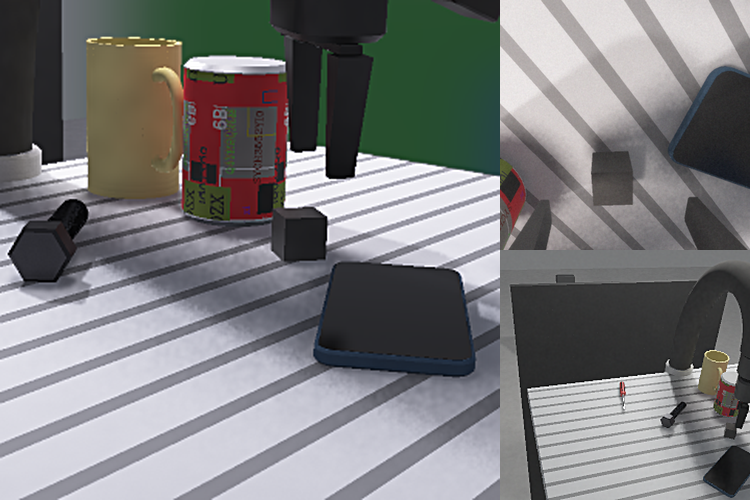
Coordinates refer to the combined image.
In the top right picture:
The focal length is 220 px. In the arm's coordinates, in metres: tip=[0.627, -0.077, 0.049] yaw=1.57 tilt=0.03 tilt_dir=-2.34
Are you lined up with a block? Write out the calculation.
Block: at (612, 178)
Where the gripper would land: (615, 175)
Error right in the image ≈ -0.002 m
Error up in the image ≈ -0.002 m
Image right, in the arm's axes = (cos(yaw), sin(yaw)) = (cos(1.57), sin(1.57)) = (0.001, 1.000)
Image up, in the arm's axes = (-sin(yaw), cos(yaw)) = (-1.000, 0.001)
Move = error right × image right + error up × image up = -0.002 × (0.001, 1.000) + (-0.002) × (-1.000, 0.001) = (0.002, -0.002) m
New position = tip + move = (0.627, -0.077) + (0.002, -0.002) = (0.629, -0.079) m
Distance to move = √(0.002² + (-0.002)²) = 0.003 m
Lined up (within 0.02 m)? 0.003 < 0.02, so yes
